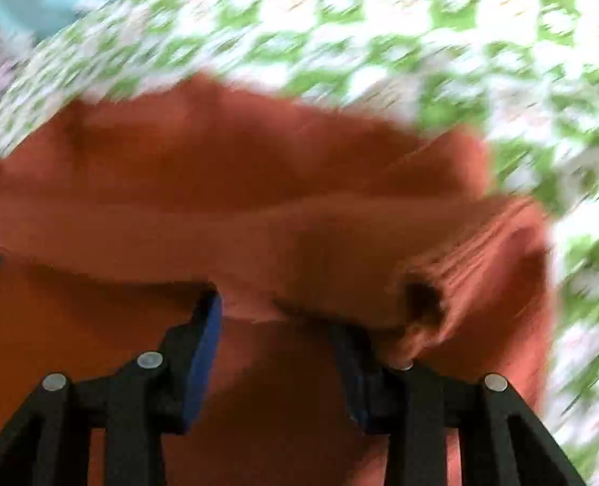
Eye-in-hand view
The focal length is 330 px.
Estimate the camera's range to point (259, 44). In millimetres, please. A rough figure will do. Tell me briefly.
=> About 200 mm from the camera.
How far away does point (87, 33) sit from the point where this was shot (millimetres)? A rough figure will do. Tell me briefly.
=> The depth is 266 mm.
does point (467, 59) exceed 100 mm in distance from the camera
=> Yes
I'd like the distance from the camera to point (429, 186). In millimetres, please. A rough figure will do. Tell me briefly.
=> Somewhere near 123 mm.
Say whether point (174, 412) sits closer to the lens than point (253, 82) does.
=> Yes
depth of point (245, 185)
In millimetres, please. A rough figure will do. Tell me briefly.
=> 164 mm, roughly.
